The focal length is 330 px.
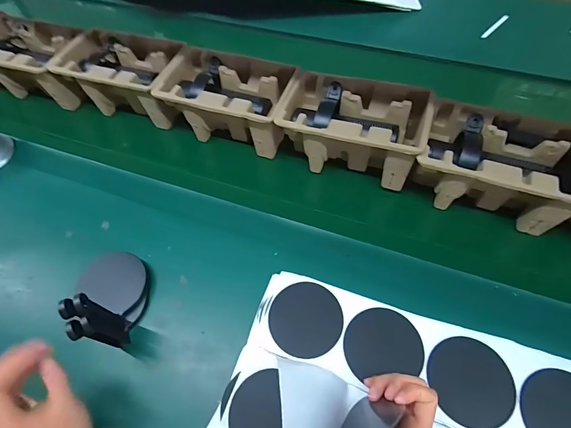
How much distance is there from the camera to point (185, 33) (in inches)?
40.37

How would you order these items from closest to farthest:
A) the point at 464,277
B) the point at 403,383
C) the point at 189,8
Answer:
the point at 403,383
the point at 464,277
the point at 189,8

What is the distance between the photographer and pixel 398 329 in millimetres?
405

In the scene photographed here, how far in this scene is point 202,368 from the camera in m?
0.420

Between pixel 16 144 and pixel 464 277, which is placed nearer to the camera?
pixel 464 277

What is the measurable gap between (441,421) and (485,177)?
303 mm

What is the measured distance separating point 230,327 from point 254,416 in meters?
0.112

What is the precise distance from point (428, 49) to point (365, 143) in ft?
1.871

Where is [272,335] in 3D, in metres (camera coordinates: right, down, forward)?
(-0.017, 0.153, 0.415)

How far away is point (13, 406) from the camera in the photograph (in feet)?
0.951

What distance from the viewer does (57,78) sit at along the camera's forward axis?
63.2 centimetres

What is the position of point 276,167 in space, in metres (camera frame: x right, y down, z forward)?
(-0.018, -0.092, 0.653)

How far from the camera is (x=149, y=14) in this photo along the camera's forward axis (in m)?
1.004

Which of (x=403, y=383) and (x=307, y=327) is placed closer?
(x=403, y=383)

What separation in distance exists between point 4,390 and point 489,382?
0.490m

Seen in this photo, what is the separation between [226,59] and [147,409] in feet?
1.844

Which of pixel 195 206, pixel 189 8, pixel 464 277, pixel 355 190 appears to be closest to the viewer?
pixel 464 277

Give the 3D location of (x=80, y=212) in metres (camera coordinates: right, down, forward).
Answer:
(-0.338, -0.003, 0.543)

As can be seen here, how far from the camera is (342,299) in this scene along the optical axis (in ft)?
1.440

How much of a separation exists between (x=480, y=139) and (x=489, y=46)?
18.80 inches

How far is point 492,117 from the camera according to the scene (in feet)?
1.660

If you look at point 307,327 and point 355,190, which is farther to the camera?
point 355,190

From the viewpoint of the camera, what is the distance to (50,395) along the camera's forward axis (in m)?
0.308
